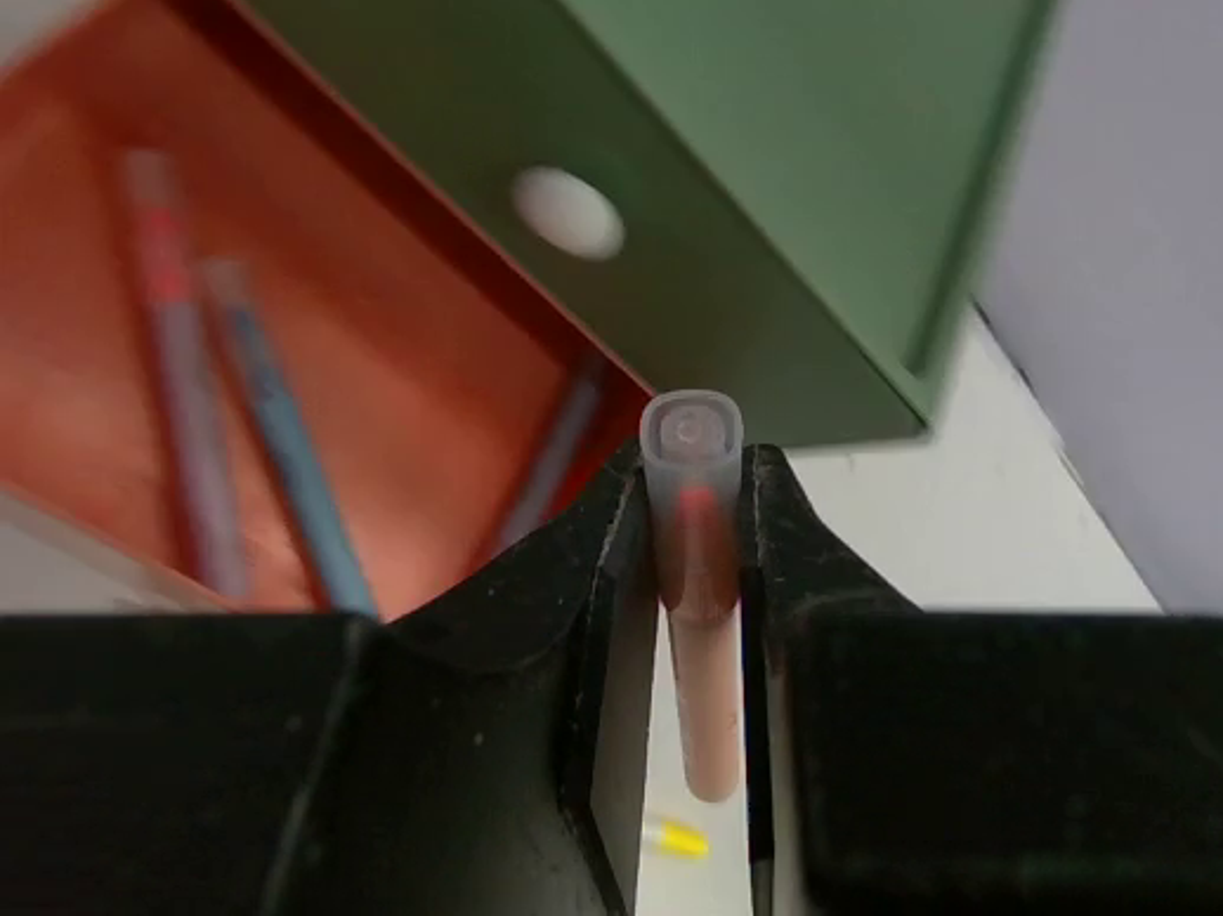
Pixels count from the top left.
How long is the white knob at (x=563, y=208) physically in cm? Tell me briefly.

About 2.6 cm, I think.

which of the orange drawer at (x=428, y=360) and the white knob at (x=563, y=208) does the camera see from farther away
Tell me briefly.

Probably the orange drawer.

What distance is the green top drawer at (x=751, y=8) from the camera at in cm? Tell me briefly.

Around 19.6 cm.

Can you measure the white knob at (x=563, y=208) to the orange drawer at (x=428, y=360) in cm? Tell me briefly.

11.7 cm

